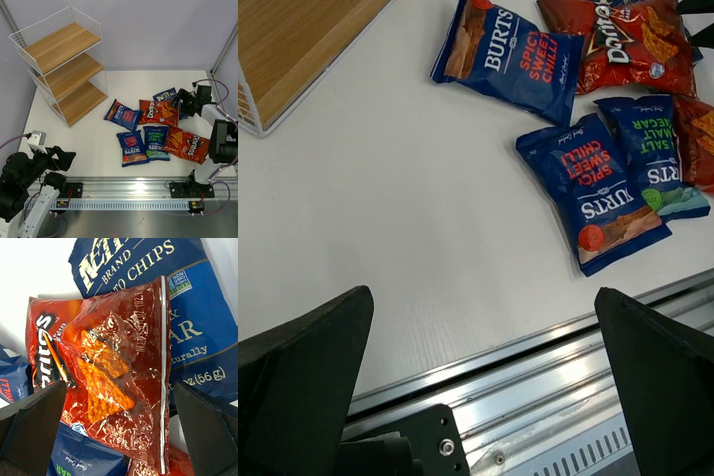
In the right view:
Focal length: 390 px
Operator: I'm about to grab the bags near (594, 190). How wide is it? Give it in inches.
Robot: 3.9
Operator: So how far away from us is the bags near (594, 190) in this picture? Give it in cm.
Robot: 45.9
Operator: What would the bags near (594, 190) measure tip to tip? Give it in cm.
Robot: 17.8
